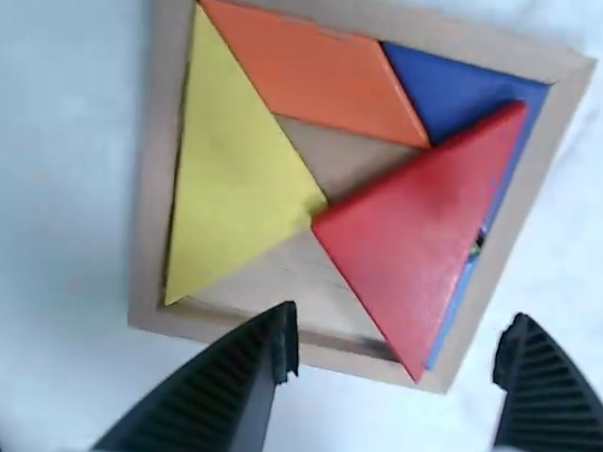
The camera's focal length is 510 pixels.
how far is it the orange parallelogram located at column 312, row 66 to the point at column 125, row 124
Report lengths in centimeters. Answer in JSON.
Answer: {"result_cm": 6.5}
If I'm looking through this camera, how far away is the red triangle located at column 423, row 234? Report lengths in centimeters. Answer in JSON.
Answer: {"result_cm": 16.1}
i need the depth for the yellow triangle located at column 229, row 185
Report lengths in centimeters. Answer in JSON.
Answer: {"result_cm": 16.1}
What's the camera's distance to the orange parallelogram located at column 312, row 66? Report lengths in centimeters. Answer in JSON.
Answer: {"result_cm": 14.8}
